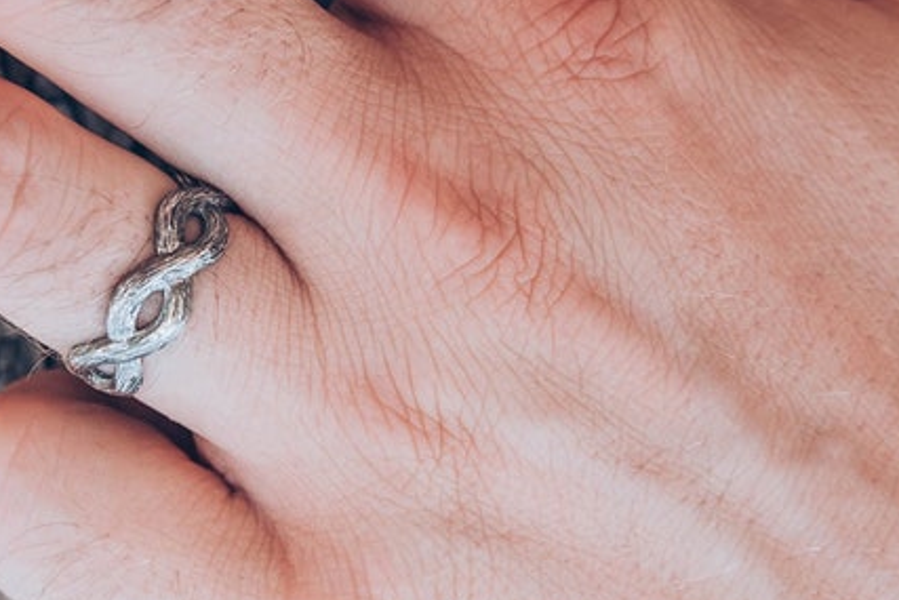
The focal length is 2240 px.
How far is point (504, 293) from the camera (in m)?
0.21
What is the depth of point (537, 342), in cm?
20.8
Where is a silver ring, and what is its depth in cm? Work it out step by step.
Location: (152, 289)
Edge pixels: (95, 388), (215, 190)
Apparent size = √((215 − 95)² + (388 − 190)²) = 232 px
Actual size ≈ 2.1 cm
Depth = focal length × actual size / apparent size = 2240 × 2.1 / 232 = 20.3 cm
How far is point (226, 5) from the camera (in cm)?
20.2
